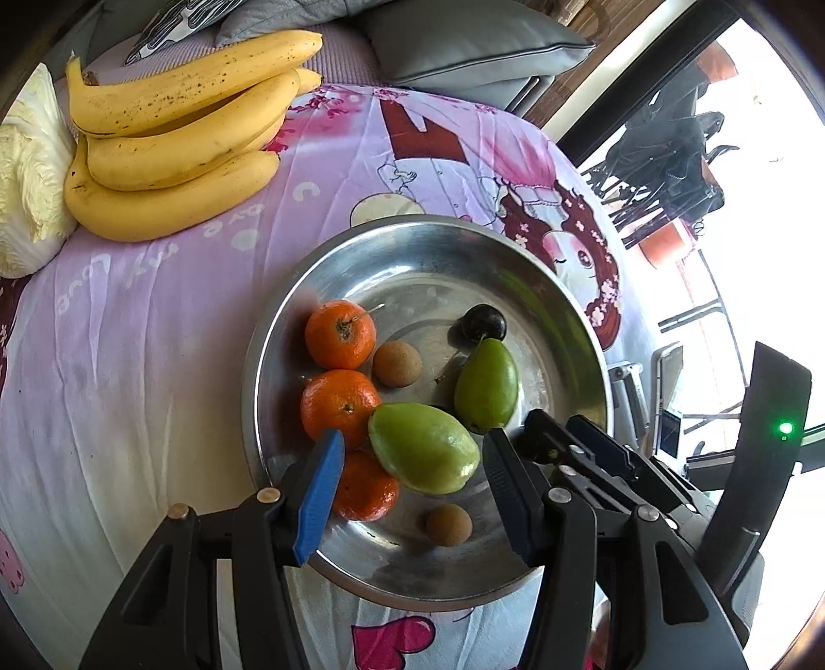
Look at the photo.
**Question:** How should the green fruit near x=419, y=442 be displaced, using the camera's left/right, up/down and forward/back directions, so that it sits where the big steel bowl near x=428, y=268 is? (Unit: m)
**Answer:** Right by 0.008 metres, up by 0.094 metres, forward by 0.081 metres

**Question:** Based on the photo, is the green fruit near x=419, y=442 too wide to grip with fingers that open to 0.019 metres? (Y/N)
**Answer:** Y

